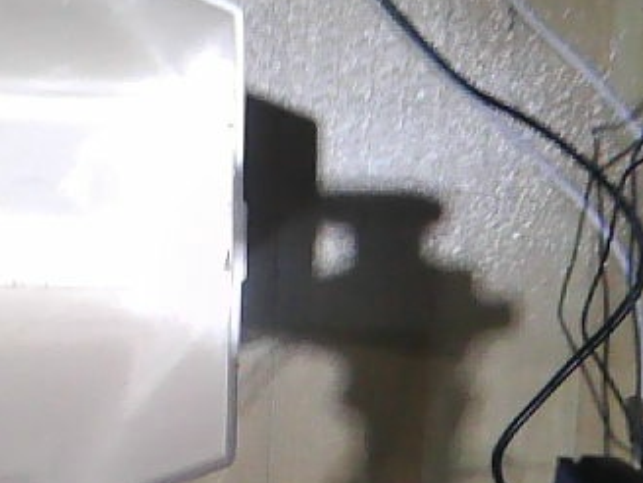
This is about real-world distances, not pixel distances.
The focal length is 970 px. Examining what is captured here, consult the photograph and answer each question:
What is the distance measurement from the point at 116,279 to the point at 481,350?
302mm

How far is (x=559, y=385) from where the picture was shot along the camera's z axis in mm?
780

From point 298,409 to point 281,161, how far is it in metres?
0.198

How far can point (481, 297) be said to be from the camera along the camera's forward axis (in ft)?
2.545

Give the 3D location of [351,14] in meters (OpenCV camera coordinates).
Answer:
(0.023, -0.173, 0.760)

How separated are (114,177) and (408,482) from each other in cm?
34.3

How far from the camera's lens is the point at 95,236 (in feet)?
2.598

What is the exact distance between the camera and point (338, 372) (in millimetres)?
776

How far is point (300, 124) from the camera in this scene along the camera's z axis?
764 mm

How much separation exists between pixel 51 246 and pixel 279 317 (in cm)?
19.5

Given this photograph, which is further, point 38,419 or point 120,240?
point 120,240

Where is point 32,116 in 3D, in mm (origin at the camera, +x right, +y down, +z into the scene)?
(-227, -98, 767)

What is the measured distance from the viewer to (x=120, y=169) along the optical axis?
79.0 centimetres

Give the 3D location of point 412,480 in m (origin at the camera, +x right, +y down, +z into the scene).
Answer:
(0.074, 0.193, 0.784)

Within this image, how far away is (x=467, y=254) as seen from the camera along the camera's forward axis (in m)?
0.777

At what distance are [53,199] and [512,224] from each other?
1.190ft

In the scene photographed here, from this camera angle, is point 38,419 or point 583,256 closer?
point 38,419

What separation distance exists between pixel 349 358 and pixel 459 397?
0.305ft

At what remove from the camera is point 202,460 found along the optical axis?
33.2cm

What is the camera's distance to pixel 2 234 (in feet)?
2.556
